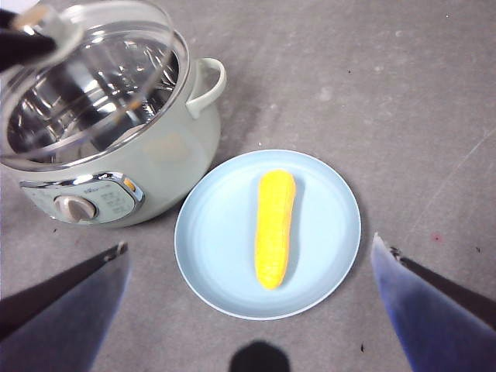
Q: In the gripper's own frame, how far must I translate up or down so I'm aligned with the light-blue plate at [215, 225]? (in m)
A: 0.118 meters down.
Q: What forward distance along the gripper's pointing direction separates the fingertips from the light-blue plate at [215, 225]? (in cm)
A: 24.6 centimeters.
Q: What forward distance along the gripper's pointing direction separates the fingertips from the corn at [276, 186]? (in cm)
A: 23.5 centimeters.
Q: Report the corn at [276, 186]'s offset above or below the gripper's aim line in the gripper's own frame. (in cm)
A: 6.5 centimeters down.
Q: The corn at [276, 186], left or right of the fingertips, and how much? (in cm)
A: 2.5 centimeters right.
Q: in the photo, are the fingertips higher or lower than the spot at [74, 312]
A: Higher.
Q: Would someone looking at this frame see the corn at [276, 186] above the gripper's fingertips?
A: Yes.
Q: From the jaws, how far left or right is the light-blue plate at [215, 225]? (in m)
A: 0.044 meters left.
